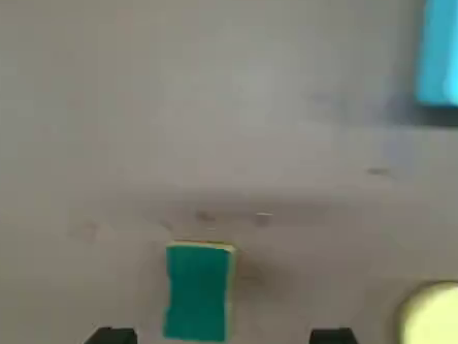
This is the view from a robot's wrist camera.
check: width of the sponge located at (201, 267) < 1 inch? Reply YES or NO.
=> NO
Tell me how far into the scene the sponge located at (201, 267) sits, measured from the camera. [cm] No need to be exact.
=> about 41 centimetres
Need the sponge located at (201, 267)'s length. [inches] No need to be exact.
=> about 4 inches
